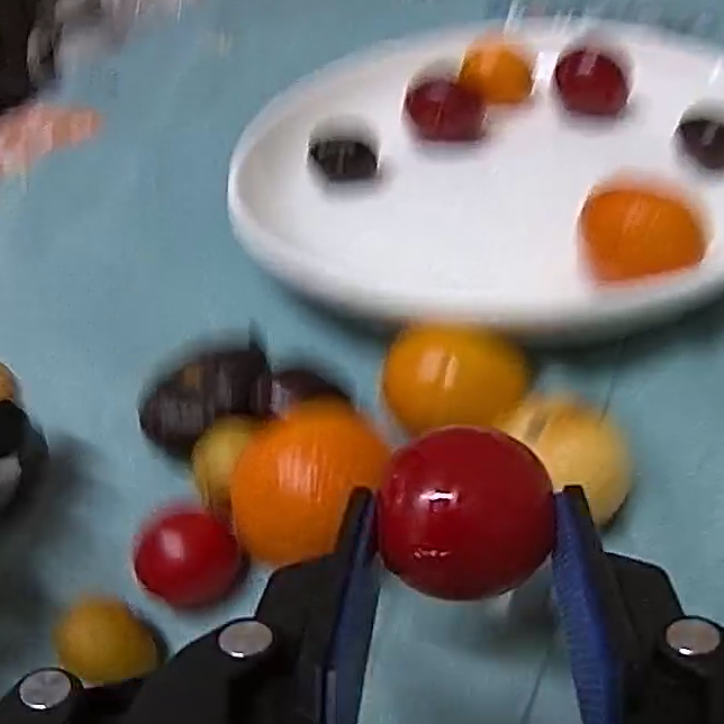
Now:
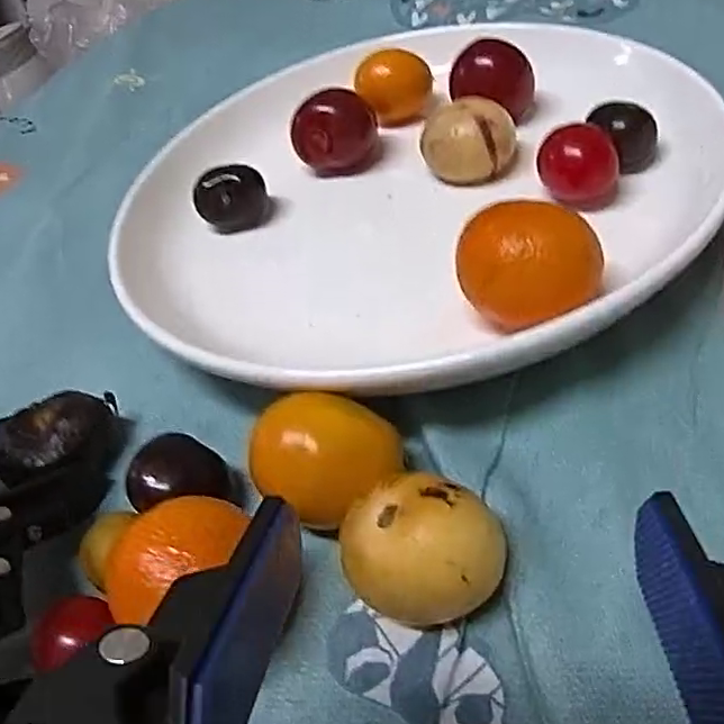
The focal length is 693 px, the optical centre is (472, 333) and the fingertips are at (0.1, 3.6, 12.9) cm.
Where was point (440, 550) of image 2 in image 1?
[586, 463]
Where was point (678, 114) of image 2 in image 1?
out of view
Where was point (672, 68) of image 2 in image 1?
out of view
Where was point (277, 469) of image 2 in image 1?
[412, 392]
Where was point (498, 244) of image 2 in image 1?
[623, 211]
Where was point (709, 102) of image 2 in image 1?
out of view
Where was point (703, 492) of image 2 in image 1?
out of view
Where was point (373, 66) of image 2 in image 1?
[480, 52]
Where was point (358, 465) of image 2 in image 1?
[492, 392]
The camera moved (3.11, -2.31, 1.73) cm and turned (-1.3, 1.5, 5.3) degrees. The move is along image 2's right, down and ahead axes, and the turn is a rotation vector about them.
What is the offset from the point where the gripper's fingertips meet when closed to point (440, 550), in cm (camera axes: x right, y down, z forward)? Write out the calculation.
In image 1: (586, 463)
Lens distortion: small
With the camera's turn undone = (586, 463) rotated by (1.3, -1.5, -5.3) degrees = (578, 436)
Parallax in x = 578 − 440 = 138 px
Pixels from centre = 578 − 472 = 106 px
Depth = (focal length × move right − pixels from centre × move ahead) ÷ parallax = (693 × 3.11 − 106 × 1.73) ÷ 138 = (2155.23 − 183.38) ÷ 138 = 1971.85 ÷ 138 = 14.3 cm
Right of the camera = (x − centre x) × depth ÷ focal length = (440 − 472) × 14.3 ÷ 693 = -0.7 cm
Down from the camera = (y − centre y) × depth ÷ focal length = (550 − 333) × 14.3 ÷ 693 = 4.5 cm
From the fingertips = (right, down, depth) − fingertips = (-0.7, 4.5, 14.3) − (0.1, 3.6, 12.9) = (-0.8, 0.9, 1.4) cm
Between the fingers? maybe
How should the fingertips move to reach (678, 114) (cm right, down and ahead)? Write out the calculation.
In image 1: out of view, so can't triangulate
Estimated depth ≈ 27.5 cm
Right of the camera ≈ 8.8 cm
Down from the camera ≈ -9.3 cm
From the fingertips = (right, down, depth) − fingertips = (8.8, -9.3, 27.5) − (0.1, 3.6, 12.9) = (8.7, -12.9, 14.6) cm
Between the fingers? no
